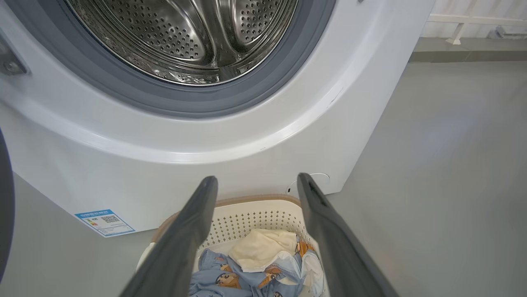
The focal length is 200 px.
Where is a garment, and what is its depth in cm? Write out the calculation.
Location: (253, 253)
Edge pixels: (235, 261), (291, 232)
Apparent span = sqrt((291 - 235)^2 + (261 - 232)^2) = 63 px
Actual span: about 12.1 cm
Distance from the camera = focal length * actual span / apparent span = 200 * 12.1 / 63 = 38.4 cm
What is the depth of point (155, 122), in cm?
27.3
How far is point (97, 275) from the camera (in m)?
0.38
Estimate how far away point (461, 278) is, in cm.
37.5
